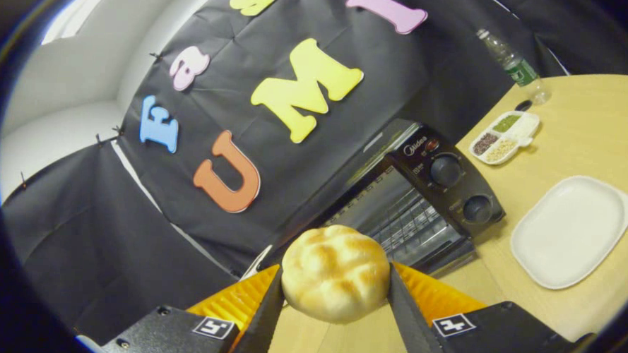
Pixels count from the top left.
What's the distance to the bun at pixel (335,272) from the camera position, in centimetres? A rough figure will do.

12 centimetres.

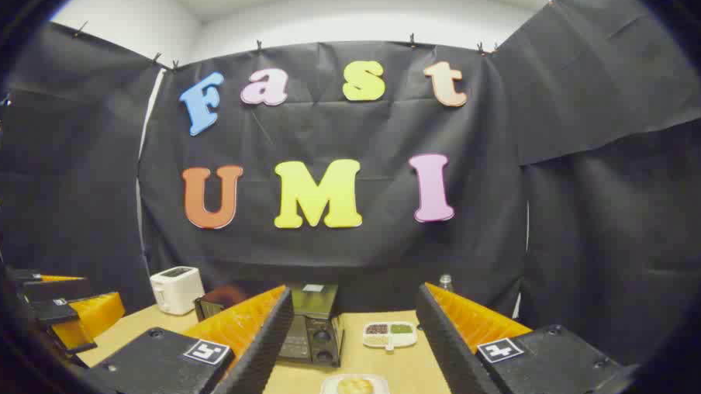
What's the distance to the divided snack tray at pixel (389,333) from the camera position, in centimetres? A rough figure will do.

61 centimetres.

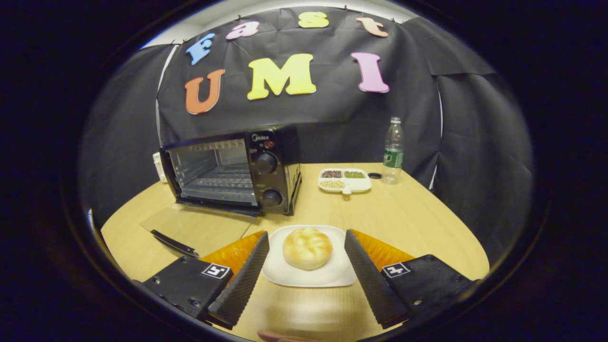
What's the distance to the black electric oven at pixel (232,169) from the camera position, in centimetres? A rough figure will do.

46 centimetres.

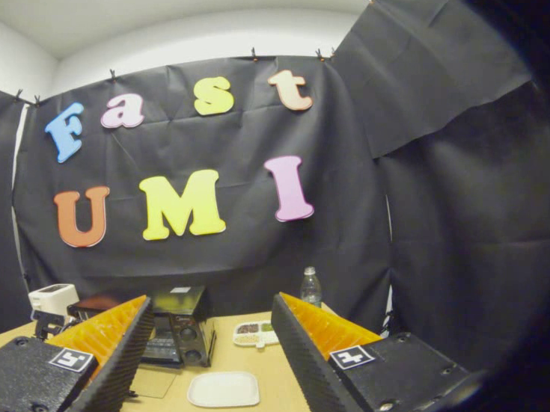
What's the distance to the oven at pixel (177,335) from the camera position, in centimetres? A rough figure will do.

41 centimetres.

